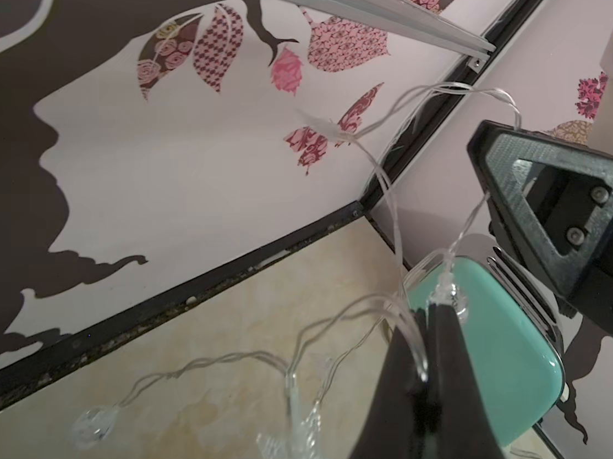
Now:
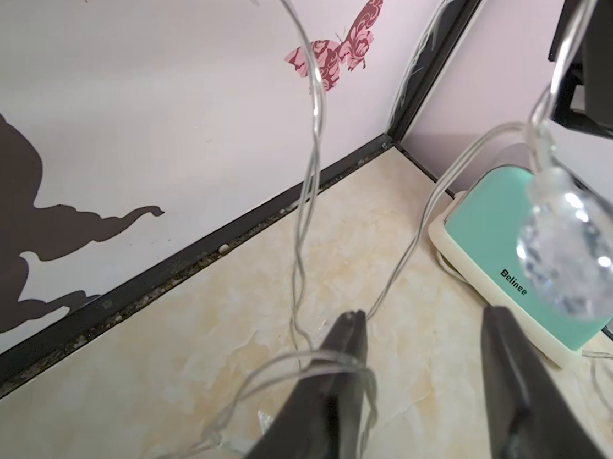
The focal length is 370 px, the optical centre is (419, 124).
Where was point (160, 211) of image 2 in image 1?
[145, 260]
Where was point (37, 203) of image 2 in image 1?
[51, 248]
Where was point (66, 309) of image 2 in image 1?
[40, 344]
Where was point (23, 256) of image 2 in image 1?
[23, 292]
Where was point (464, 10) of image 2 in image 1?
[445, 105]
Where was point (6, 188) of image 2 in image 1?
[35, 235]
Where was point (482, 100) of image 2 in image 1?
[450, 186]
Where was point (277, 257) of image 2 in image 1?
[239, 316]
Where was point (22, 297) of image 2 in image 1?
[8, 330]
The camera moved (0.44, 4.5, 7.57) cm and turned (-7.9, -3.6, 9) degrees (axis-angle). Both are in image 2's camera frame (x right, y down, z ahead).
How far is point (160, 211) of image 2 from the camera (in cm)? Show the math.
Same point in image 1: (145, 260)
Lens distortion: small, but non-square pixels can throw off triangulation
Estimated depth ~ 38.3 cm
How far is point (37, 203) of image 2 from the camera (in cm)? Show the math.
Same point in image 1: (51, 248)
Lens distortion: small, but non-square pixels can throw off triangulation
Estimated depth ~ 27.1 cm
